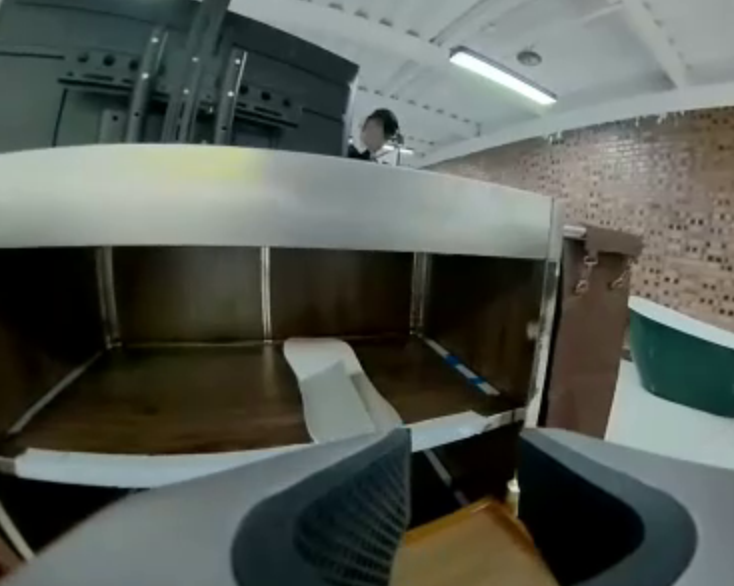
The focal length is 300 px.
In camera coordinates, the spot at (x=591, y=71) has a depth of two thousand one hundred five millimetres.
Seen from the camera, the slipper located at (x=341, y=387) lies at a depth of four hundred sixteen millimetres.
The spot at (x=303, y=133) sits nine hundred sixty-nine millimetres from the camera.
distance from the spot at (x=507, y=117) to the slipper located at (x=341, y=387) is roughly four thousand nine hundred twenty-five millimetres
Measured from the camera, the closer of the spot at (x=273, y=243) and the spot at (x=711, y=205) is the spot at (x=273, y=243).
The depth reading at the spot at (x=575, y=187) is two thousand seven hundred seventy-five millimetres.
